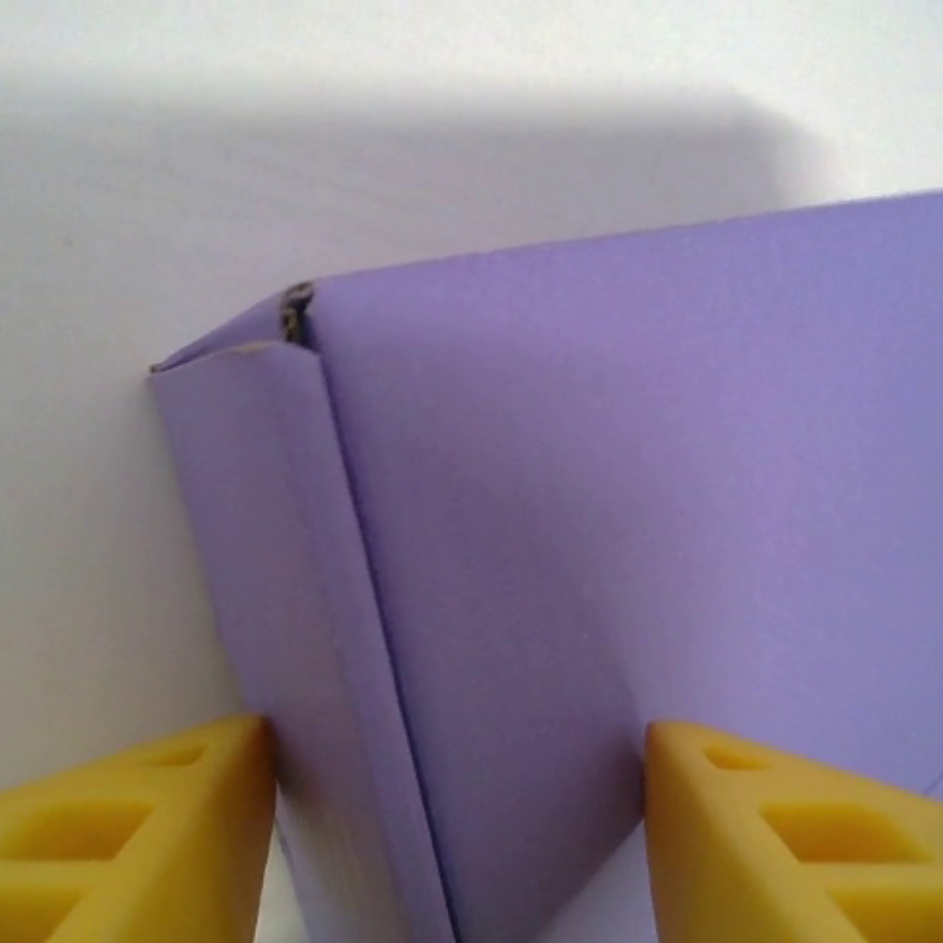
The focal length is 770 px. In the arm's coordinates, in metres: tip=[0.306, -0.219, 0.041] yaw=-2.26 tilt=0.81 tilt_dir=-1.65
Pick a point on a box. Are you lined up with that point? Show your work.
Box: pixel (661, 511)
Where the gripper would land, going straight down: (470, 757)
Gap right in the picture ≈ 0.020 m
Gap up in the picture ≈ 0.029 m
Picture right, in the arm's axes = (cos(yaw), sin(yaw)) = (cos(-2.26), sin(-2.26)) = (-0.636, -0.772)
Picture up, in the arm's axes = (-sin(yaw), cos(yaw)) = (0.772, -0.636)
Move = gap right × picture right + gap up × picture up = 0.020 × (-0.636, -0.772) + 0.029 × (0.772, -0.636) = (0.010, -0.034) m
Target = tip + move = (0.306, -0.219) + (0.010, -0.034) = (0.316, -0.253) m
Distance to move = √(0.010² + (-0.034)²) = 0.035 m
Lined up (within 0.02 m)? 0.035 ≥ 0.02, so no
